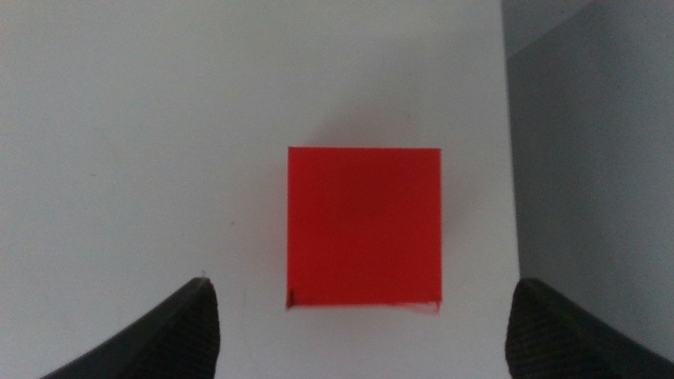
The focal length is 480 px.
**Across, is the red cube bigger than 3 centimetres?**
yes

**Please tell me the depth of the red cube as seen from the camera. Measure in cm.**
15.4 centimetres

